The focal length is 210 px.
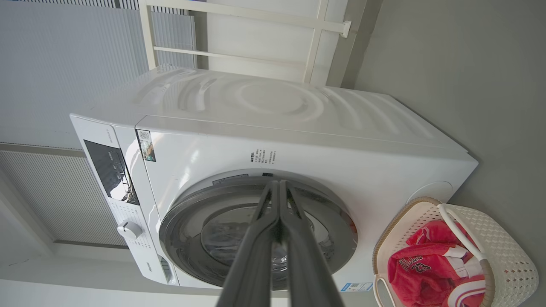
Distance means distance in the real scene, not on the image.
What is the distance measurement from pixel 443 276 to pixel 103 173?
786 mm

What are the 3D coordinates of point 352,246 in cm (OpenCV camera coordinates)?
(18.8, 17.2, 48.8)

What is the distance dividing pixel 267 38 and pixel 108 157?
43.21 inches

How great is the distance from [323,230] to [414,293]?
23.1 cm

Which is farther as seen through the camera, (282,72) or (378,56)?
(282,72)

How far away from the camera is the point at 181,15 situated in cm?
101.0

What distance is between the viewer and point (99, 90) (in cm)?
126.1

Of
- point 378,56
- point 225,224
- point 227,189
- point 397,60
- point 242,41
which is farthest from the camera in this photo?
point 242,41

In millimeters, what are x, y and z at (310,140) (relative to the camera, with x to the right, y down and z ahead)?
(78, -65, 422)

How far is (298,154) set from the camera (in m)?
0.41

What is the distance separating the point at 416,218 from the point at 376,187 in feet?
0.43

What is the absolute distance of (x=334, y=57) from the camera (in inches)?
48.65

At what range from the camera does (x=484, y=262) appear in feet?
0.99

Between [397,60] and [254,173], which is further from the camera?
[397,60]

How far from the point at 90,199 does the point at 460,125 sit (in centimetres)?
232.3

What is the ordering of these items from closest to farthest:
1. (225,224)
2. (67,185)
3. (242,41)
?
(225,224) < (242,41) < (67,185)

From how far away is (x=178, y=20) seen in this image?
3.387 ft

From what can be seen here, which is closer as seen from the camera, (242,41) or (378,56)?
(378,56)

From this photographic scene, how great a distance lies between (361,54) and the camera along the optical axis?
1045 millimetres

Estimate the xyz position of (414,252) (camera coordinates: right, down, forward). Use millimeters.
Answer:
(324, 180, 467)

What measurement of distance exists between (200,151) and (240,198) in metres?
0.12

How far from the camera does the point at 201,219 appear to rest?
0.47m

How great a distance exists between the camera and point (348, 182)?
0.45m
